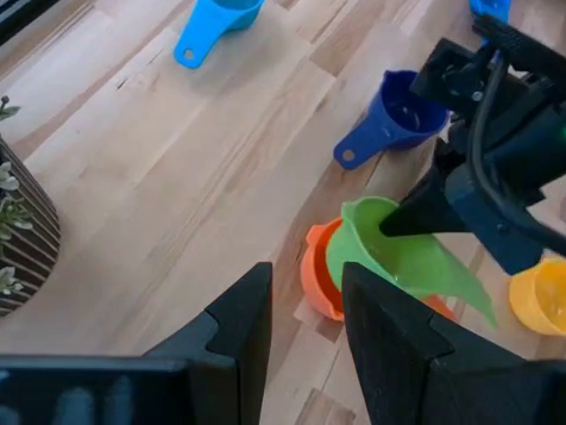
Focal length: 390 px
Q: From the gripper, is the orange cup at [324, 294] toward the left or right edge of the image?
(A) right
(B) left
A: (A)
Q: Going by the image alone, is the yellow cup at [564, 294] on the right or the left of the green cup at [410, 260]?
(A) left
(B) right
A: (B)
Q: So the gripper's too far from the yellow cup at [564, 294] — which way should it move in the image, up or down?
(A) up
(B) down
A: (B)
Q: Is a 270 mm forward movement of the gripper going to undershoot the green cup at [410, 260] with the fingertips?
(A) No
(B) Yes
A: (A)
